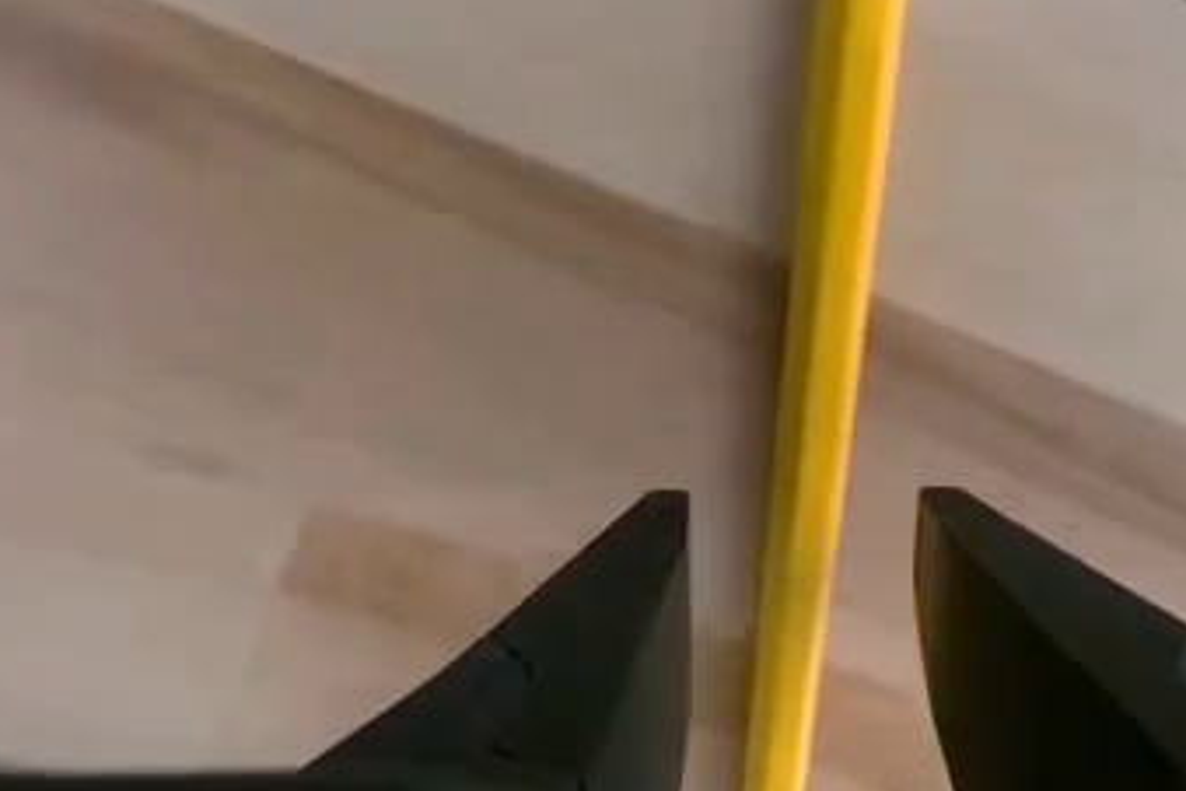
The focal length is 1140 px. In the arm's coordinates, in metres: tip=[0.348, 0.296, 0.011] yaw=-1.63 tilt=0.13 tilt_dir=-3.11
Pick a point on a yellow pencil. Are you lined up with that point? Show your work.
Yellow pencil: at (820, 236)
Spot straight below the gripper: (808, 468)
Offset right in the picture ≈ 0.000 m
Offset up in the picture ≈ 0.026 m
Picture right, in the arm's axes = (cos(yaw), sin(yaw)) = (cos(-1.63), sin(-1.63)) = (-0.059, -0.998)
Picture up, in the arm's axes = (-sin(yaw), cos(yaw)) = (0.998, -0.059)
Move = offset right · picture right + offset up · picture up = 0.000 · (-0.059, -0.998) + 0.026 · (0.998, -0.059) = (0.026, -0.002) m
New position = tip + move = (0.348, 0.296) + (0.026, -0.002) = (0.374, 0.294) m
Length of the move = √(0.026² + (-0.002)²) = 0.026 m
Lined up (within 0.02 m)? 0.026 ≥ 0.02, so no
